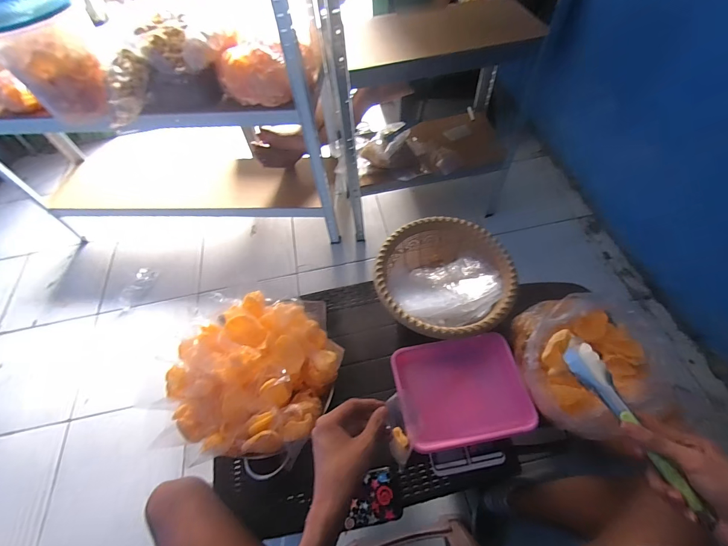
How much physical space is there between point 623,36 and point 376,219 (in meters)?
1.027

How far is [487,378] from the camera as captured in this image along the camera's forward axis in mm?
655

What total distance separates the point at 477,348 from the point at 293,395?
1.196 feet

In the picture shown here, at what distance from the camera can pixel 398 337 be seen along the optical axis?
0.745 meters

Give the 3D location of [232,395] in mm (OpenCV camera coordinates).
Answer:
(-219, 204, 565)

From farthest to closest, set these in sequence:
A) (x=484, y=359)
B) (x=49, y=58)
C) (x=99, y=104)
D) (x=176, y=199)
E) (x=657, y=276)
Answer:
(x=176, y=199), (x=657, y=276), (x=99, y=104), (x=49, y=58), (x=484, y=359)

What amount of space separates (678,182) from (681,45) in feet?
1.217

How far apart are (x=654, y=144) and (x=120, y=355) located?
2.028 m

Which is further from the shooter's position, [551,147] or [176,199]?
[176,199]

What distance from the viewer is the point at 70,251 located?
5.171 feet

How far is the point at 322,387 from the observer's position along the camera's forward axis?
24.95 inches

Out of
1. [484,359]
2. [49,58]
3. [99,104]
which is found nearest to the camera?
[484,359]

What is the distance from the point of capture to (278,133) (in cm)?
124.9

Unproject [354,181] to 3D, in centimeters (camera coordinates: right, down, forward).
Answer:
(-3.4, -33.1, 123.0)

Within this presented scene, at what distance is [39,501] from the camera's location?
1077 millimetres

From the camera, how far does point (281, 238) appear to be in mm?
1543

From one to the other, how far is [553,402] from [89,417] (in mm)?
1447

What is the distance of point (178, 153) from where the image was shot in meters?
1.983

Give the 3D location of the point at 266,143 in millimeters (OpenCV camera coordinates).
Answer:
(-376, -500, 1311)

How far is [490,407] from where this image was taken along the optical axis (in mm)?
640

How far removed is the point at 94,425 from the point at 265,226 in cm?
96.6

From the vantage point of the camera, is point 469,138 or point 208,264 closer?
point 469,138

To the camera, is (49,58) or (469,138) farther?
(469,138)
